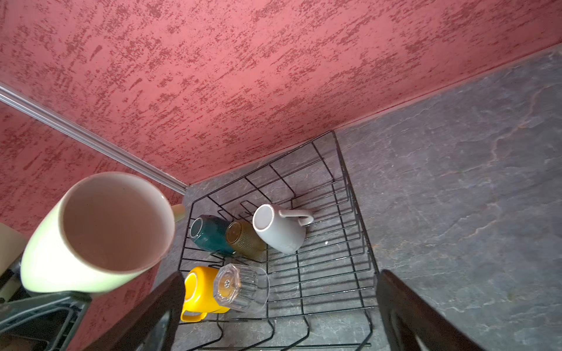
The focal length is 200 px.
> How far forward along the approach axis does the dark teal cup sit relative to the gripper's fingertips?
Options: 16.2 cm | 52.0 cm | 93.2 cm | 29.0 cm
29.0 cm
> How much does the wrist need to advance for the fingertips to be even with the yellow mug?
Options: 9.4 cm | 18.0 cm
18.0 cm
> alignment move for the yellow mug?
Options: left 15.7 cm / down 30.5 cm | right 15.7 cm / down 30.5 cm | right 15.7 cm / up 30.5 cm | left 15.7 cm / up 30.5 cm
left 15.7 cm / down 30.5 cm
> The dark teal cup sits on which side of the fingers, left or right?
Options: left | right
left
